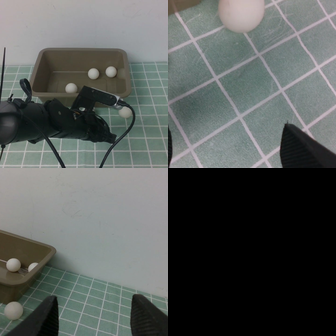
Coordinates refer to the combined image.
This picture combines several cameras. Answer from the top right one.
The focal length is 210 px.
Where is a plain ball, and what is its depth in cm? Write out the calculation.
Position in the image: (241, 14)
Endpoints: (219, 16), (263, 16)
Apparent size = 263 - 219 = 44 px
True size ≈ 3.8 cm
Depth = focal length × true size / apparent size = 210 × 3.8 / 44 = 18.1 cm
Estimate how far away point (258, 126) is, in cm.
17.8
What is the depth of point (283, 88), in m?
0.19
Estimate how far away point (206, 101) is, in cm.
17.4
